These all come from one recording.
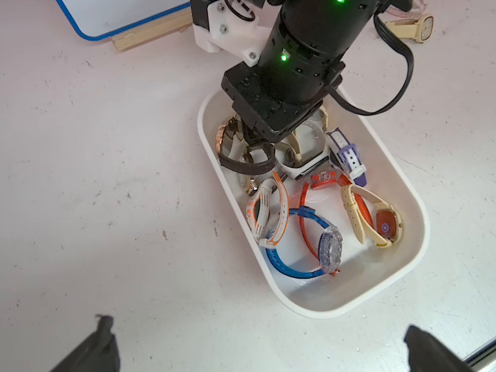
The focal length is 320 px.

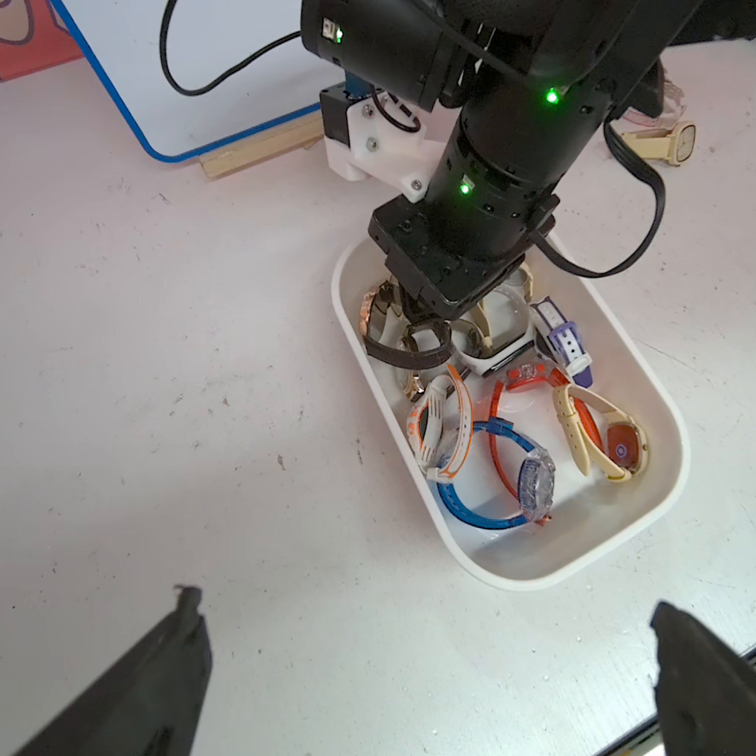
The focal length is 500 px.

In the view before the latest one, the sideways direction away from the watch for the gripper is left.
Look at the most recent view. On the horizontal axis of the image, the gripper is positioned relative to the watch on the left.
